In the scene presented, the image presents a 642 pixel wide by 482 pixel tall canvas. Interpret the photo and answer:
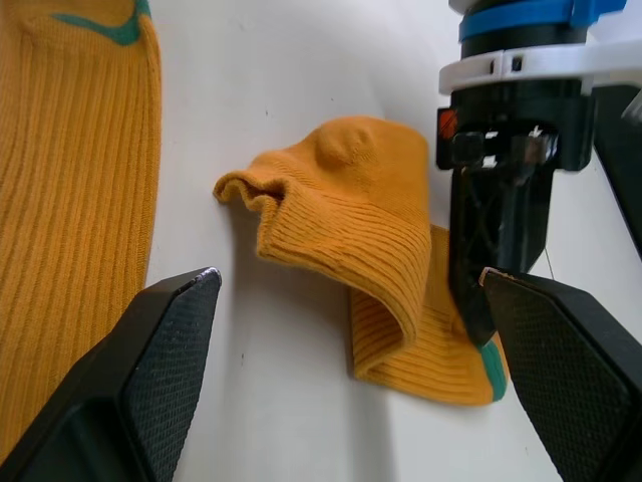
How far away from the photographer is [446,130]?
0.177m

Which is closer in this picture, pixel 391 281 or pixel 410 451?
pixel 391 281

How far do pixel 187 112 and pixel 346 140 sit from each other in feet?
0.196

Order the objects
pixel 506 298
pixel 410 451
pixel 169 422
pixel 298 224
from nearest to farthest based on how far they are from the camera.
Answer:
pixel 169 422
pixel 506 298
pixel 298 224
pixel 410 451

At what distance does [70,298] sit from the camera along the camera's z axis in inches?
3.80

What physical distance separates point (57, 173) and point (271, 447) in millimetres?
99

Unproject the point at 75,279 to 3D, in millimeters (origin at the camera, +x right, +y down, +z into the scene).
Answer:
(-62, 10, 99)

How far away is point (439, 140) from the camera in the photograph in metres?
0.181

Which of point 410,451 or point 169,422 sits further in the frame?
point 410,451

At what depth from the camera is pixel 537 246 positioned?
0.162 meters

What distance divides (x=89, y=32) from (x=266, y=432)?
0.458 ft

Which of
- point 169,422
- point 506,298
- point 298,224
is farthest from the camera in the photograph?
point 298,224

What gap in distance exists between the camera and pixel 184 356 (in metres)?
0.078

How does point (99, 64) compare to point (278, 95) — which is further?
point (278, 95)

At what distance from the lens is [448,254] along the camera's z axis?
6.84 inches

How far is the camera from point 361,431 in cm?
13.5

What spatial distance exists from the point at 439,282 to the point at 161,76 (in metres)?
0.140

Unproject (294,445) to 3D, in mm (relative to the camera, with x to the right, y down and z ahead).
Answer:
(-8, 63, 119)

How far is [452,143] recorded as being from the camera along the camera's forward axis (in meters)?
0.167

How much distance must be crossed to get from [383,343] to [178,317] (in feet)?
0.260

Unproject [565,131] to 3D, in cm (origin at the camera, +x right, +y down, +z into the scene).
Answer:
(9.4, -4.2, 14.9)

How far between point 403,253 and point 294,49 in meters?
0.125

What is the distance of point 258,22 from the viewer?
18.2 cm
